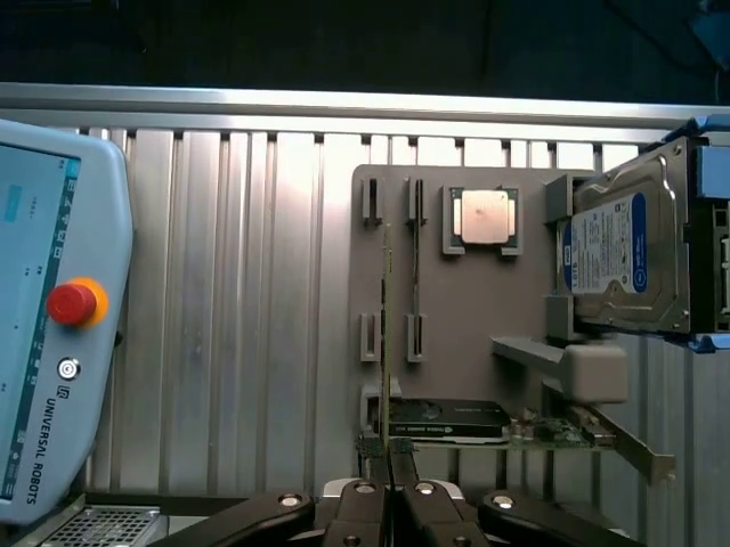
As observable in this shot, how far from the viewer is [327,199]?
0.377 meters

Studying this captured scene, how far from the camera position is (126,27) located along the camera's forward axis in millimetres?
1141

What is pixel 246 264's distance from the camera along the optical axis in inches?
14.70

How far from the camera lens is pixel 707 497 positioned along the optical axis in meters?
0.375

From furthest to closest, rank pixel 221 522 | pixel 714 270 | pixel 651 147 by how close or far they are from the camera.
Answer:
pixel 651 147
pixel 714 270
pixel 221 522

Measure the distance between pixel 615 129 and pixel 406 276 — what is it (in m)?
0.224

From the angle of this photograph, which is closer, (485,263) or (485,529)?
(485,529)

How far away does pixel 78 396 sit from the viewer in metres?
0.329

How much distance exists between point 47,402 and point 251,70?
44.46 inches

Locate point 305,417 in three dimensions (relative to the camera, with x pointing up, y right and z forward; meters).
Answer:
(-0.114, -0.048, 0.366)

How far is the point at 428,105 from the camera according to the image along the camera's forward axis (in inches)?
15.07

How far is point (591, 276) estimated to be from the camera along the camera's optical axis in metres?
0.311

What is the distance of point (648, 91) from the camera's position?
128.2cm

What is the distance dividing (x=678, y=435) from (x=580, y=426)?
0.136 metres

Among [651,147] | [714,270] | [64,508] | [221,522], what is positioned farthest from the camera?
[64,508]

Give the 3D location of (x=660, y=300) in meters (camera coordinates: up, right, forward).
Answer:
(-0.012, 0.161, 0.241)

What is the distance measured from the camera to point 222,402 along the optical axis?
0.366 meters

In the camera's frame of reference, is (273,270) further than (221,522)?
Yes

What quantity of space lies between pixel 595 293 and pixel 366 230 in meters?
0.177

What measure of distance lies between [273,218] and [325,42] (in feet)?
3.493

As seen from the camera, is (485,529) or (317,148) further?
(317,148)

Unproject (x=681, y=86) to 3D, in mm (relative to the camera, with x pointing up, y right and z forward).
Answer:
(561, 923, 1291)

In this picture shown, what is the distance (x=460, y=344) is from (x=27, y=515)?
1.146 ft
